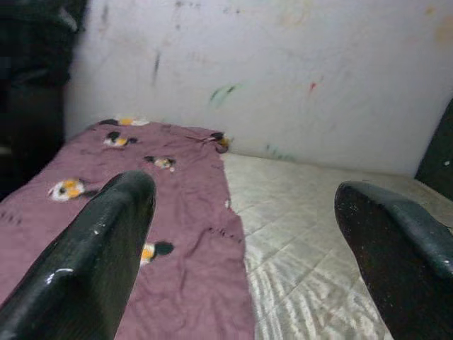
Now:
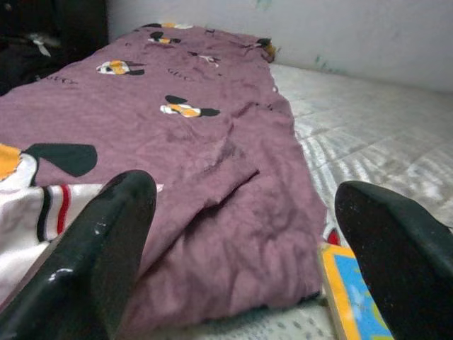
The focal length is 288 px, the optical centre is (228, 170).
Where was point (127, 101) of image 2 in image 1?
hidden
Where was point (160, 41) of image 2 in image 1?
[117, 143]
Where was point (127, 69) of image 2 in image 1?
[82, 188]
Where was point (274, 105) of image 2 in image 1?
[227, 228]
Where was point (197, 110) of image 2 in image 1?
[151, 248]
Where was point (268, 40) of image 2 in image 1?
[221, 134]
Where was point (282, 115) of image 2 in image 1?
[233, 242]
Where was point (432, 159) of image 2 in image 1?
hidden
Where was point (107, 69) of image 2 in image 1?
[61, 192]
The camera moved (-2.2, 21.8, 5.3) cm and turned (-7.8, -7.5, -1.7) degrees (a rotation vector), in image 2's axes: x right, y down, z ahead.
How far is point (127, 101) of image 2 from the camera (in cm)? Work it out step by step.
In image 1: hidden, so can't triangulate
Estimated depth: about 61.8 cm
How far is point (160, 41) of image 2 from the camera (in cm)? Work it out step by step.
In image 1: (117, 143)
Lens distortion: small
Corrected for the turn = (117, 143) rotated by (7.8, 7.5, 1.7) degrees = (158, 102)
Shift in y = 102 - 41 = 61 px
Pixels from centre = 102 - 170 = -68 px
Depth = (focal length * move down - pixels from centre * move ahead) / shift = (288 * 21.8 - (-68) * 5.3) / 61 = (6278.4 - (-360.4)) / 61 = 6638.8 / 61 = 108.8 cm
